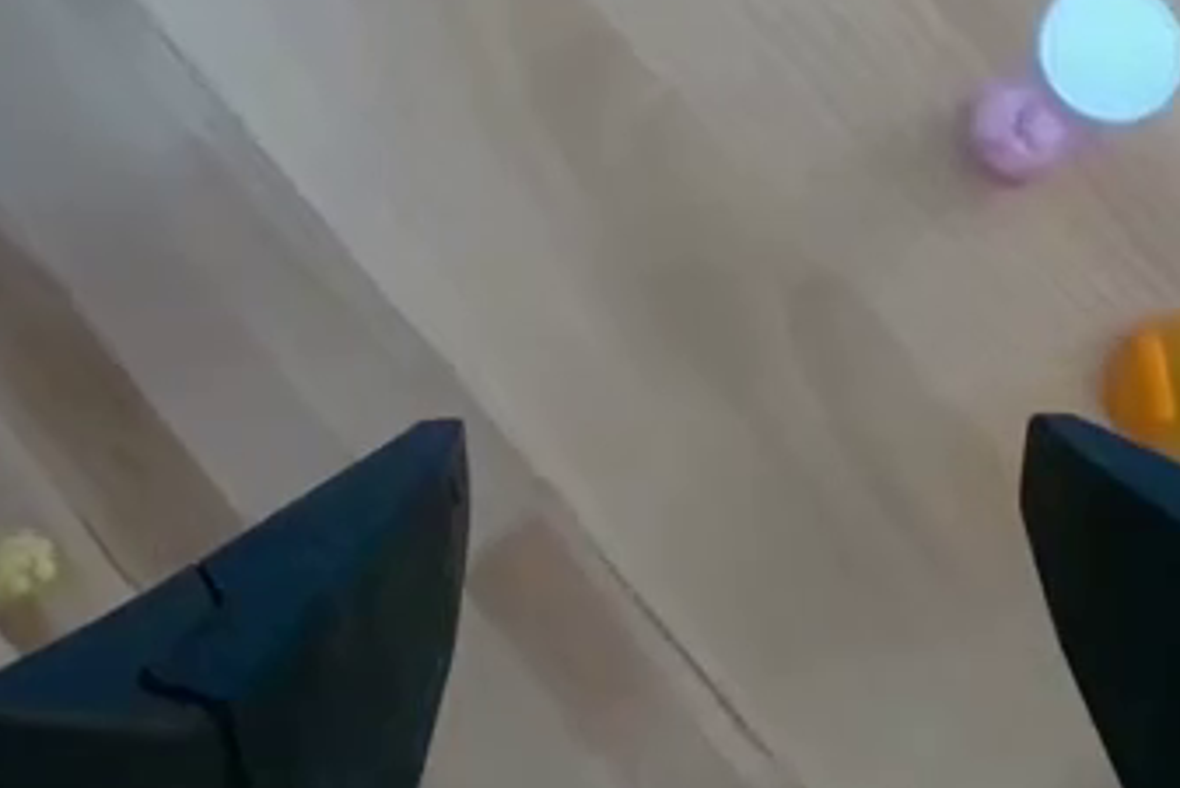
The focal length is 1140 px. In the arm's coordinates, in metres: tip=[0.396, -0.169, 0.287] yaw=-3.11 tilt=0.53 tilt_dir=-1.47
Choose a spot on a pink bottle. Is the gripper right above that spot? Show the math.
Pink bottle: pixel (1020, 134)
Where the gripper would land: (731, 463)
Offset right in the picture ≈ 0.065 m
Offset up in the picture ≈ 0.073 m
Picture right, in the arm's axes = (cos(yaw), sin(yaw)) = (cos(-3.11), sin(-3.11)) = (-1.000, -0.032)
Picture up, in the arm's axes = (-sin(yaw), cos(yaw)) = (0.032, -1.000)
Move = offset right × picture right + offset up × picture up = 0.065 × (-1.000, -0.032) + 0.073 × (0.032, -1.000) = (-0.063, -0.075) m
New position = tip + move = (0.396, -0.169) + (-0.063, -0.075) = (0.333, -0.244) m
Distance to move = √((-0.063)² + (-0.075)²) = 0.098 m
Lined up (within 0.02 m)? 0.098 ≥ 0.02, so no
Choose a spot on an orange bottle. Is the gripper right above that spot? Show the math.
Orange bottle: pixel (1178, 379)
Where the gripper would land: (731, 463)
Offset right in the picture ≈ 0.096 m
Offset up in the picture ≈ 0.019 m
Picture right, in the arm's axes = (cos(yaw), sin(yaw)) = (cos(-3.11), sin(-3.11)) = (-1.000, -0.032)
Picture up, in the arm's axes = (-sin(yaw), cos(yaw)) = (0.032, -1.000)
Move = offset right × picture right + offset up × picture up = 0.096 × (-1.000, -0.032) + 0.019 × (0.032, -1.000) = (-0.095, -0.022) m
New position = tip + move = (0.396, -0.169) + (-0.095, -0.022) = (0.301, -0.191) m
Distance to move = √((-0.095)² + (-0.022)²) = 0.098 m
Lined up (within 0.02 m)? 0.098 ≥ 0.02, so no
